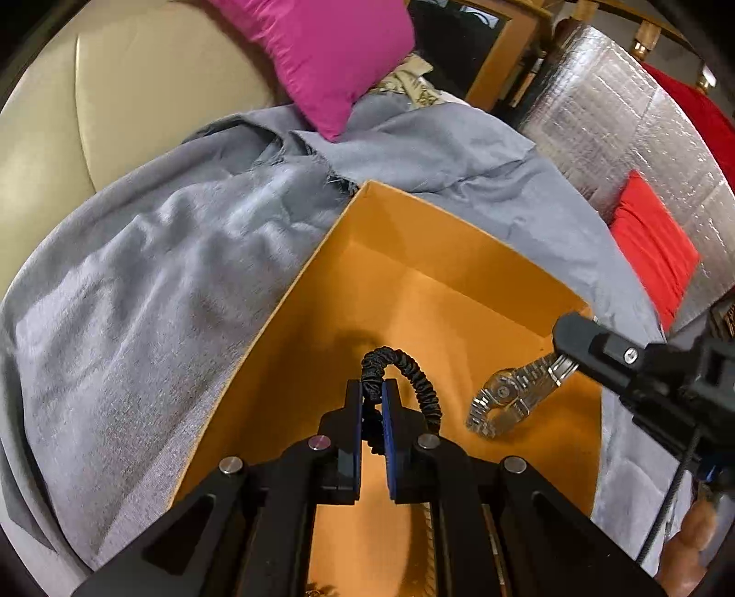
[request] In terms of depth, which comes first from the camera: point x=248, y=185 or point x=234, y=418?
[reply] Point x=234, y=418
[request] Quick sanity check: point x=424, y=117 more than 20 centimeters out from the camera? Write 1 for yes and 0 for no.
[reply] 1
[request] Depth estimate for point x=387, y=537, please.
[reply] 11.9 centimeters
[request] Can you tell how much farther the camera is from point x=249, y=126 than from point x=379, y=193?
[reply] 5.2 centimeters
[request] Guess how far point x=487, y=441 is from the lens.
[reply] 16.0 centimeters
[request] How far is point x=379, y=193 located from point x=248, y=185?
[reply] 12.6 centimeters
